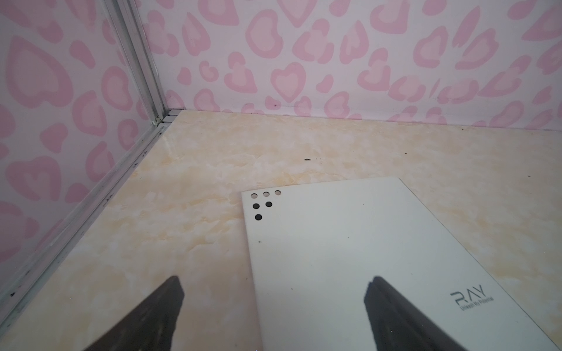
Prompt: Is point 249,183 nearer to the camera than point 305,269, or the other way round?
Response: Point 305,269.

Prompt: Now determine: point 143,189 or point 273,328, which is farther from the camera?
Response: Point 143,189.

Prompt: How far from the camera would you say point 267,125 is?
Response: Around 39.4 cm.

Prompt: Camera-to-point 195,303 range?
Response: Around 17.6 cm.

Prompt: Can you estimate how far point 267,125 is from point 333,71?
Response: Around 16.9 cm.

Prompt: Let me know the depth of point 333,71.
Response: Around 40.0 cm.

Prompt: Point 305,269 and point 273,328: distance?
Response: Around 5.7 cm.

